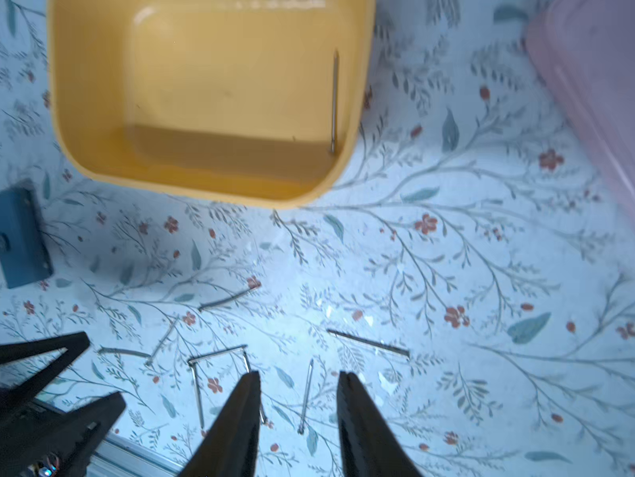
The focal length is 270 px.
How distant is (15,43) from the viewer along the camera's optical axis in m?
0.275

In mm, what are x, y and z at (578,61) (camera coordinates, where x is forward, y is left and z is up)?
(167, -155, 98)

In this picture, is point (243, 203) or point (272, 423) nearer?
point (243, 203)

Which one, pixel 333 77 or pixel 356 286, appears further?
pixel 356 286

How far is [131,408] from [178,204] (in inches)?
9.90

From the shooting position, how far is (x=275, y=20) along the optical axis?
0.218 m

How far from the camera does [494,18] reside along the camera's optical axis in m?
0.194

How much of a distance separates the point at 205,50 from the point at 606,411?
426 mm

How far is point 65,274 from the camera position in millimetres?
311

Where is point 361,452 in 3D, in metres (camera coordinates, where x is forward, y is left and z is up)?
(0.066, -0.010, -0.048)

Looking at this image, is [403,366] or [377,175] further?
[403,366]

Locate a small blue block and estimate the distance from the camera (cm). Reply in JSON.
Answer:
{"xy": [16, 235], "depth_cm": 29.2}

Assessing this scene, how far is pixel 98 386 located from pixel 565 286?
0.501 m

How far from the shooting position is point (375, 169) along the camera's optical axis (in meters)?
0.225

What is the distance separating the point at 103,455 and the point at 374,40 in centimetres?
54.9

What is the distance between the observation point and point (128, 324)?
0.992ft

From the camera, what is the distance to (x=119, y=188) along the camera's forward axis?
27.7 cm

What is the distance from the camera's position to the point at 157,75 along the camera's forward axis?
24.5 centimetres
